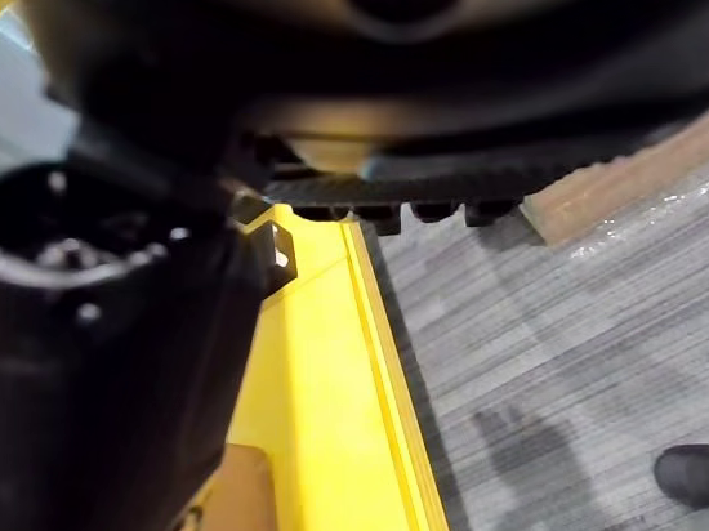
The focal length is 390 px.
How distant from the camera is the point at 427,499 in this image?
41.3 centimetres

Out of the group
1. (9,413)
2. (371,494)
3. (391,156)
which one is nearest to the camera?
(9,413)

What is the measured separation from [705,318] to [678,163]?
0.808 ft

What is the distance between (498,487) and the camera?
0.55 m

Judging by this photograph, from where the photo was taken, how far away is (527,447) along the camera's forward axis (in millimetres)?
552

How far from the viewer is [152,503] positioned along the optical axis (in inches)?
1.99

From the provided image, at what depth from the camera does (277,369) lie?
58.4 centimetres

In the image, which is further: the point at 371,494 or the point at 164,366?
the point at 371,494

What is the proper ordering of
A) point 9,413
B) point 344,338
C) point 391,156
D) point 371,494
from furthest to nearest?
point 344,338 → point 371,494 → point 391,156 → point 9,413

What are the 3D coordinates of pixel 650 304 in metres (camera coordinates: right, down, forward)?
(0.426, 0.057, 0.542)

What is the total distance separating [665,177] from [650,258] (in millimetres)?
139

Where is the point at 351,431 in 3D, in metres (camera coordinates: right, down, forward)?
(-0.003, 0.207, 0.473)

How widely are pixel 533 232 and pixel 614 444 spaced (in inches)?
13.89

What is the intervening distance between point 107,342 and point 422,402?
0.69 meters

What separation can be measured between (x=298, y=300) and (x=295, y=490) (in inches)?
10.63

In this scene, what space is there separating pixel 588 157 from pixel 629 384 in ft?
1.97

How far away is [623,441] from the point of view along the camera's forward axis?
0.49 metres

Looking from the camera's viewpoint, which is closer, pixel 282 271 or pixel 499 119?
pixel 499 119

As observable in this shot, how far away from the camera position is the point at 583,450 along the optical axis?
20.28 inches

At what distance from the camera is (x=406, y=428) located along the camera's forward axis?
1.499 ft

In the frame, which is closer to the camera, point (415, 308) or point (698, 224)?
point (698, 224)

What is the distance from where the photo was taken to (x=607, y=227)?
0.62 meters

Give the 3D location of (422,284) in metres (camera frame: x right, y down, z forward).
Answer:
(0.138, 0.039, 0.773)
